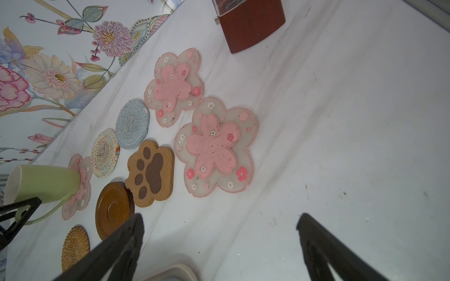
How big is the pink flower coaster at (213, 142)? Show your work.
Actual span ≈ 14.0 cm
Edge pixels: (210, 192), (219, 100)
Span in pixels = √((219 − 210)² + (192 − 100)²) = 92 px
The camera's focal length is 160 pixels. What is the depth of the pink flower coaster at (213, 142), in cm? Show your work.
Depth = focal length × actual span ÷ span in pixels = 160 × 14.0 ÷ 92 = 24.3 cm
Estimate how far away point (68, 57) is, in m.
0.397
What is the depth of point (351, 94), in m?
0.188
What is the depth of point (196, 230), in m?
0.242
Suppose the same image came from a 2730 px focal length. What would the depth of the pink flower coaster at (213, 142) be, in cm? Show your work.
Depth = focal length × actual span ÷ span in pixels = 2730 × 14.0 ÷ 92 = 415.4 cm
